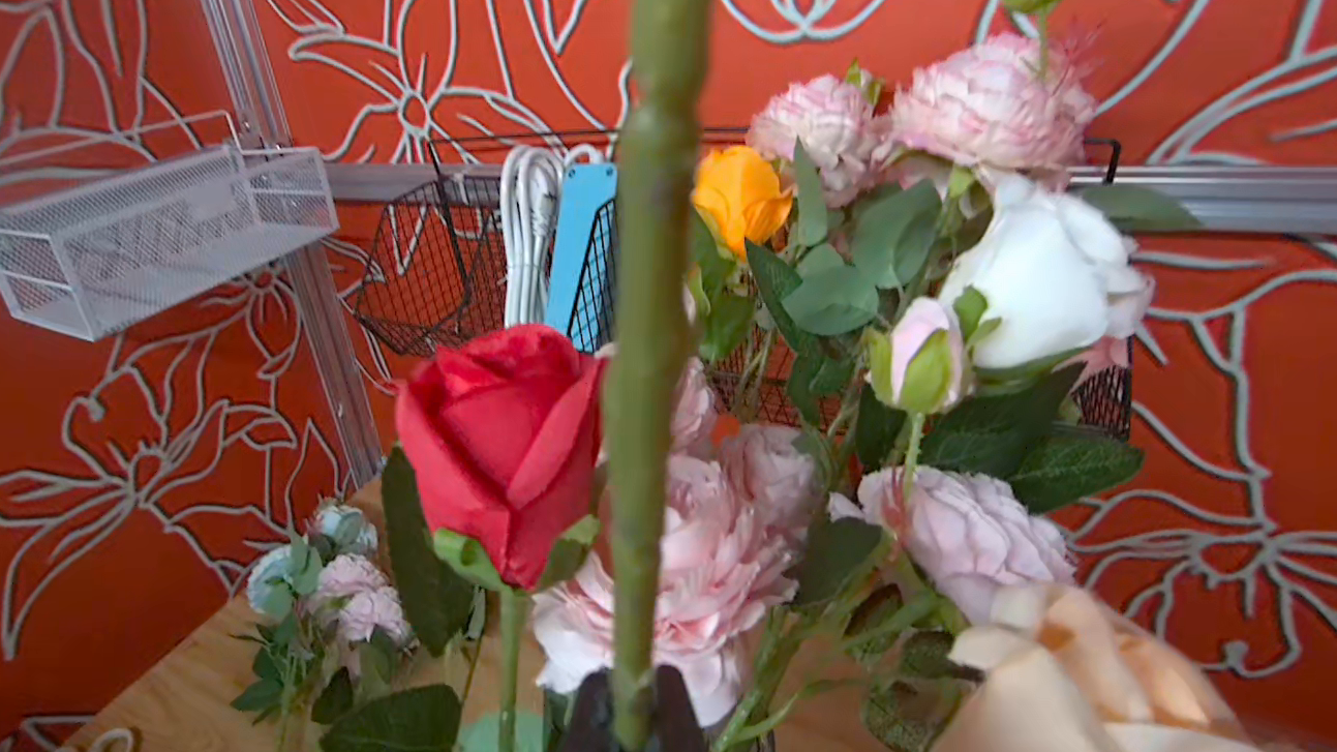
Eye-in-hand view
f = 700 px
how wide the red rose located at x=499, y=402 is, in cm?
4.7 centimeters
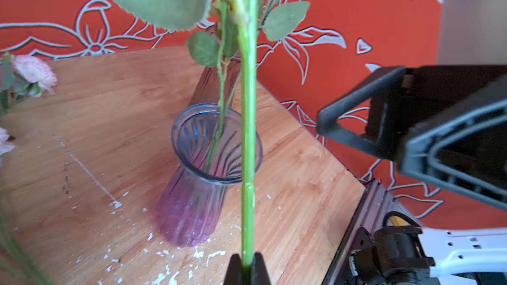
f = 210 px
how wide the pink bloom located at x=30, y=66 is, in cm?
4.4 centimeters
